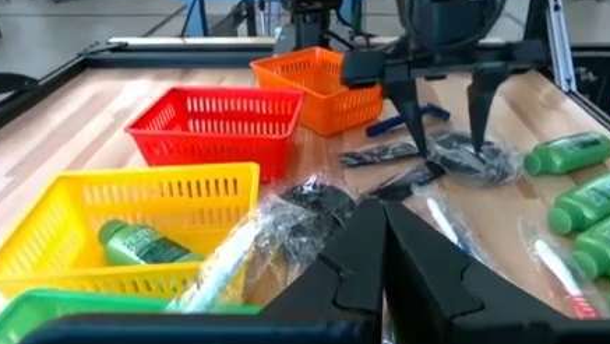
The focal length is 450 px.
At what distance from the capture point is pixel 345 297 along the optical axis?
0.207ft

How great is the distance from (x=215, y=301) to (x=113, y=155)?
333 millimetres

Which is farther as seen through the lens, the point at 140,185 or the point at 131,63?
the point at 131,63

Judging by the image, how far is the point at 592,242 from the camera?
1.035ft

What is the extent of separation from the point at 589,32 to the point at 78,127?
12.034 ft

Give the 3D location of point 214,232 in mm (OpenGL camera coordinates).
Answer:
(-72, -48, -371)

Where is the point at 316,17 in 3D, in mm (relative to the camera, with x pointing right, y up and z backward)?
(18, 242, -699)

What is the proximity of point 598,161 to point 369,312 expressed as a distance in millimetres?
478

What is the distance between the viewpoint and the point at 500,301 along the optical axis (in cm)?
6.1

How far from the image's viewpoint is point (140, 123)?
44.5 centimetres

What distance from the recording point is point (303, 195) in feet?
1.323

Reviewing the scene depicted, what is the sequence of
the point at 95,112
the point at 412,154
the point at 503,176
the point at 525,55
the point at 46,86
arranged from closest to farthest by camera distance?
the point at 525,55 → the point at 503,176 → the point at 412,154 → the point at 95,112 → the point at 46,86

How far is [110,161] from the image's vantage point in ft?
1.625

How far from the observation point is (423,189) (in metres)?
0.422

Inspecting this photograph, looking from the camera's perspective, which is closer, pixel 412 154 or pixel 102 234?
pixel 102 234

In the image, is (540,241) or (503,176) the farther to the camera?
(503,176)

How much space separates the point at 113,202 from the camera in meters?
0.361

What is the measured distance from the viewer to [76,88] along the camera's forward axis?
68.8cm

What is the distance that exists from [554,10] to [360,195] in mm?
484

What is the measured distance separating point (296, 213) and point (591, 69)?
2.264 feet

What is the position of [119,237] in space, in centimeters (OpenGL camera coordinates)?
(-13.2, -4.6, -33.7)

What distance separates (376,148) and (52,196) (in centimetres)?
30.3

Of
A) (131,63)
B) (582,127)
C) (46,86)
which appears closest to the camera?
(582,127)
